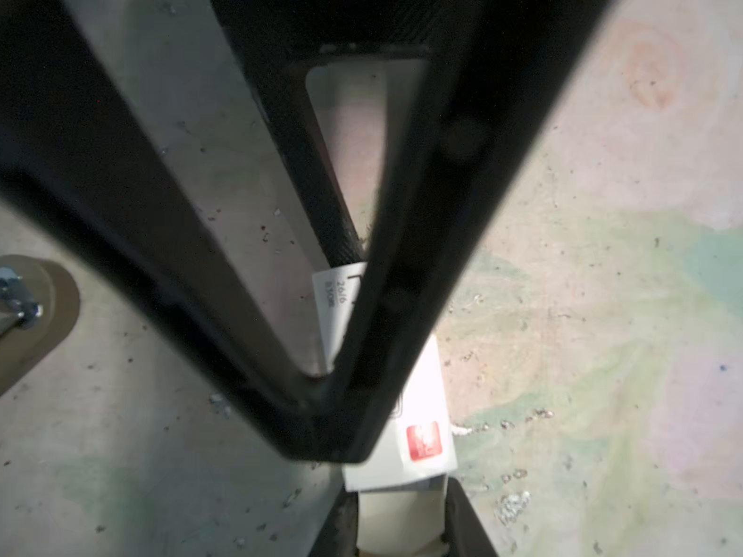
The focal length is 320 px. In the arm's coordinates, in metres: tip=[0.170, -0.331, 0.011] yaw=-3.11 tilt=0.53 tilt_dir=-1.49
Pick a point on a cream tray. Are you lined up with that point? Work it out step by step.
Cream tray: pixel (395, 529)
Spot straight below the gripper: (395, 493)
Error right in the picture ≈ 0.000 m
Error up in the picture ≈ -0.003 m
Picture right, in the arm's axes = (cos(yaw), sin(yaw)) = (cos(-3.11), sin(-3.11)) = (-1.000, -0.032)
Picture up, in the arm's axes = (-sin(yaw), cos(yaw)) = (0.032, -1.000)
Move = error right · picture right + error up · picture up = 0.000 · (-1.000, -0.032) + (-0.003) · (0.032, -1.000) = (0.000, 0.003) m
Goal = tip + move = (0.170, -0.331) + (0.000, 0.003) = (0.170, -0.328) m
Length of the move = √(0.000² + 0.003²) = 0.003 m
Lined up (within 0.02 m)? 0.003 < 0.02, so yes
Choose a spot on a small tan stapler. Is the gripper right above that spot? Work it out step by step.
Small tan stapler: pixel (31, 314)
Spot straight below the gripper: (395, 493)
Error right in the picture ≈ -0.107 m
Error up in the picture ≈ 0.050 m
Picture right, in the arm's axes = (cos(yaw), sin(yaw)) = (cos(-3.11), sin(-3.11)) = (-1.000, -0.032)
Picture up, in the arm's axes = (-sin(yaw), cos(yaw)) = (0.032, -1.000)
Move = error right · picture right + error up · picture up = -0.107 · (-1.000, -0.032) + 0.050 · (0.032, -1.000) = (0.109, -0.047) m
Goal = tip + move = (0.170, -0.331) + (0.109, -0.047) = (0.279, -0.378) m
Length of the move = √(0.109² + (-0.047)²) = 0.119 m
Lined up (within 0.02 m)? 0.119 ≥ 0.02, so no
